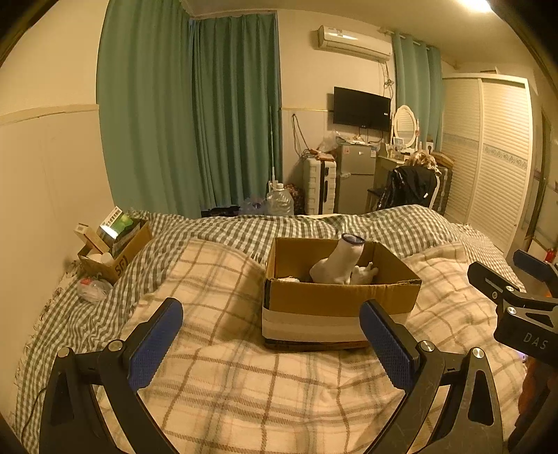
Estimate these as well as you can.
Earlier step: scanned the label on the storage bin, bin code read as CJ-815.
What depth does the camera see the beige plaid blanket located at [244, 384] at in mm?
188mm

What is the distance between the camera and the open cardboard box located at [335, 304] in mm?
240mm

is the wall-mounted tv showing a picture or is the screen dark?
screen is dark

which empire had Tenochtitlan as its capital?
the Aztec Empire

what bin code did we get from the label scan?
The bin code was CJ-815.

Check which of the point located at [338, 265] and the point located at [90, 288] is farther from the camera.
the point located at [90, 288]

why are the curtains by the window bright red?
They aren't red, the curtains are green.

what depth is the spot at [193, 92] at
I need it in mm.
1799mm

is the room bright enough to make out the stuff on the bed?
Yes, it's lit well enough to see the things on the bed clearly.

